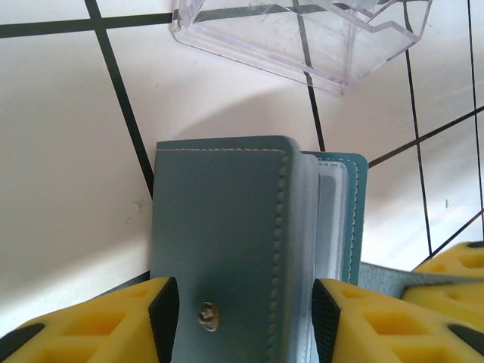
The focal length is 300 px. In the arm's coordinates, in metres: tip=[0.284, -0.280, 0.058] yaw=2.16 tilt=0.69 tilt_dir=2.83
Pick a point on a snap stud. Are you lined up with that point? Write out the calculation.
Snap stud: at (208, 314)
Going straight down, the gripper lands at: (245, 292)
Error right in the image ≈ -0.009 m
Error up in the image ≈ -0.007 m
Image right, in the arm's axes = (cos(yaw), sin(yaw)) = (cos(2.16), sin(2.16)) = (-0.556, 0.831)
Image up, in the arm's axes = (-sin(yaw), cos(yaw)) = (-0.831, -0.556)
Move = error right * image right + error up * image up = -0.009 * (-0.556, 0.831) + (-0.007) * (-0.831, -0.556) = (0.011, -0.004) m
Goal = tip + move = (0.284, -0.280) + (0.011, -0.004) = (0.295, -0.284) m
Length of the move = sqrt(0.011^2 + (-0.004)^2) = 0.012 m
Lined up (within 0.02 m)? 0.012 < 0.02, so yes
